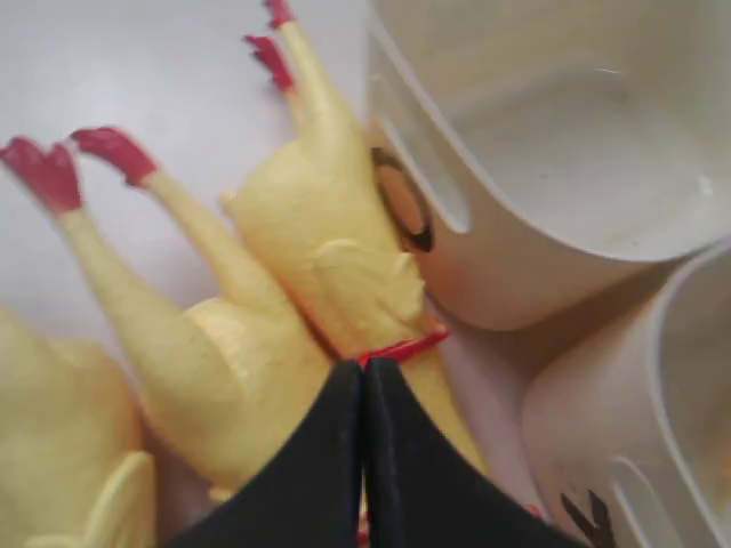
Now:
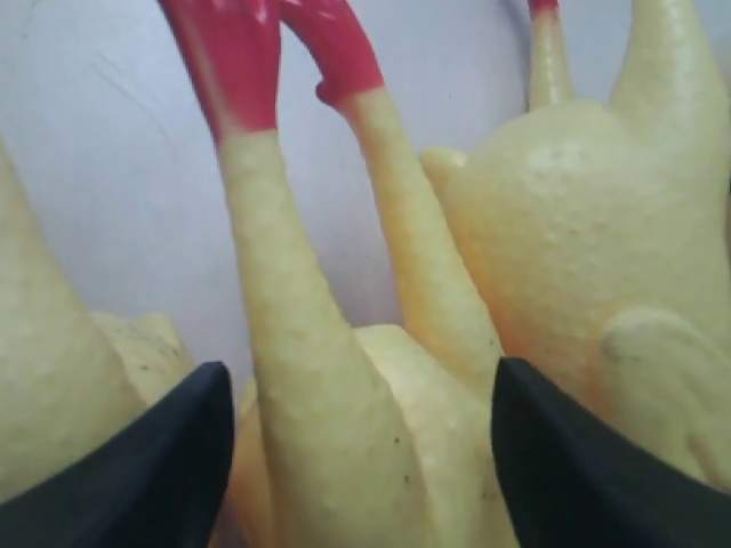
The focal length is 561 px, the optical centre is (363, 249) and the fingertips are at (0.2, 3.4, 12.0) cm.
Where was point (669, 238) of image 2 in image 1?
[334, 200]
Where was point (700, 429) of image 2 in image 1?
[381, 295]
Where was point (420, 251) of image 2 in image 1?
[212, 249]
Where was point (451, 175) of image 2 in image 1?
[231, 205]
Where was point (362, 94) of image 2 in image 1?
[144, 178]
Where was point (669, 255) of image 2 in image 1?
[336, 208]
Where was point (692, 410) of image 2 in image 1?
[373, 286]
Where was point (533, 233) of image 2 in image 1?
[269, 220]
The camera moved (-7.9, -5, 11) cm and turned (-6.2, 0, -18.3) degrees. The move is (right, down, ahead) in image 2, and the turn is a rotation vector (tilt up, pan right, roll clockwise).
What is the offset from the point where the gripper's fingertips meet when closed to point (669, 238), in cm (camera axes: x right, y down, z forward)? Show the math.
Same point in image 1: (334, 200)
Lens distortion: small
With the camera's turn undone = (334, 200) rotated by (6.2, 0, 18.3) degrees = (360, 132)
Parallax in x = 360 - 669 = -309 px
Pixels from centre = 360 - 363 = -3 px
Depth = (focal length · move right - pixels from centre · move ahead) / parallax = (561 · (-7.9) - (-3) · 11) / (-309) = (-4431.9 - (-33)) / (-309) = -4398.9 / (-309) = 14.2 cm
Right of the camera = (x - centre x) · depth / focal length = (669 - 363) · 14.2 / 561 = 7.7 cm
Down from the camera = (y - centre y) · depth / focal length = (238 - 249) · 14.2 / 561 = -0.3 cm
Offset = (right, down, depth) - fingertips = (7.7, -0.3, 14.2) - (0.2, 3.4, 12.0) = (7.5, -3.7, 2.2) cm
Would closing now pinch that exact spot? no
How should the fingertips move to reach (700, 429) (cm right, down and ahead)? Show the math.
Same point in image 1: (381, 295)
Lens distortion: small
With the camera's turn undone = (381, 295) rotated by (6.2, 0, 18.3) degrees = (375, 239)
Parallax in x = 375 - 700 = -325 px
Pixels from centre = 375 - 363 = 12 px
Depth = (focal length · move right - pixels from centre · move ahead) / parallax = (561 · (-7.9) - 12 · 11) / (-325) = (-4431.9 - 132) / (-325) = -4563.9 / (-325) = 14.0 cm
Right of the camera = (x - centre x) · depth / focal length = (700 - 363) · 14.0 / 561 = 8.4 cm
Down from the camera = (y - centre y) · depth / focal length = (429 - 249) · 14.0 / 561 = 4.5 cm
Offset = (right, down, depth) - fingertips = (8.4, 4.5, 14.0) - (0.2, 3.4, 12.0) = (8.2, 1.1, 2.0) cm
Would closing now pinch that exact spot? no
